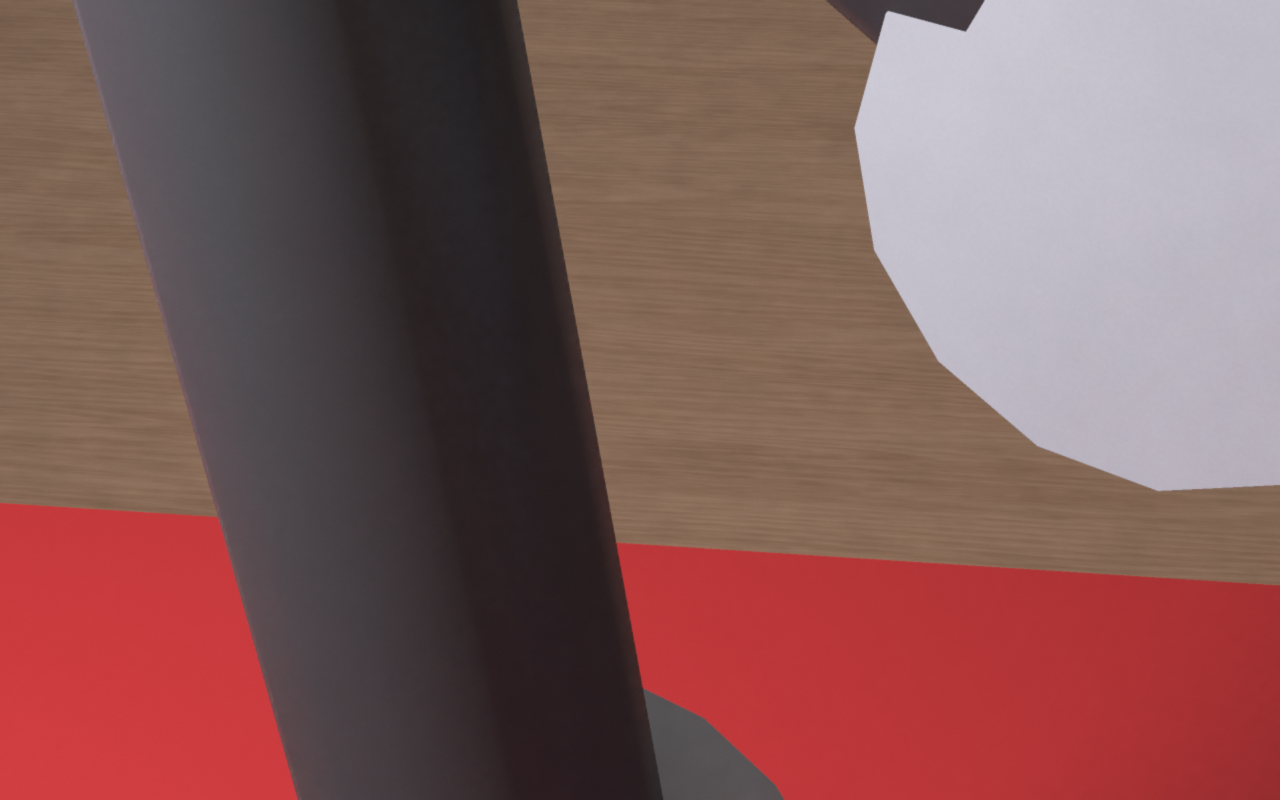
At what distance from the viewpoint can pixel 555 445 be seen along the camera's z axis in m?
0.437

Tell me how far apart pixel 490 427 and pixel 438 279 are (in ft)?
0.113

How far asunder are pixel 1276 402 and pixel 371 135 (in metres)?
0.166

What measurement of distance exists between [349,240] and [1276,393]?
167 mm

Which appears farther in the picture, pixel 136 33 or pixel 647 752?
pixel 647 752

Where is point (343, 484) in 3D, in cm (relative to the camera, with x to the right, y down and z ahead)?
(-5.8, 1.7, 41.7)

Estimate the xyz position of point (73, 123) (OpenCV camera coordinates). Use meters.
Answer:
(-0.758, -0.370, 2.848)

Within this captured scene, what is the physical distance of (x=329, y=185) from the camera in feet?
1.277

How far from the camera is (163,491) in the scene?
2151 mm

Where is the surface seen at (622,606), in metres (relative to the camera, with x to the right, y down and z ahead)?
(-0.004, 0.046, 0.479)

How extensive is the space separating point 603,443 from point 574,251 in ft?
1.327

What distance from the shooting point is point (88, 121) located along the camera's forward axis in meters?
2.853

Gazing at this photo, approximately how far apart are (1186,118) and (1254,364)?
0.146 feet

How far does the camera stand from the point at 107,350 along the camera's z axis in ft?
7.789

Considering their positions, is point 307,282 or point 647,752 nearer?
point 307,282

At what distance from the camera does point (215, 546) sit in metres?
0.924

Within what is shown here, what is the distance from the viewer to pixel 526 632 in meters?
0.443

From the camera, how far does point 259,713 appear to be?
32.87 inches

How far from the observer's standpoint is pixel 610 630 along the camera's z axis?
46.5 centimetres

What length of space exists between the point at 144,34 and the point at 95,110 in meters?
2.603
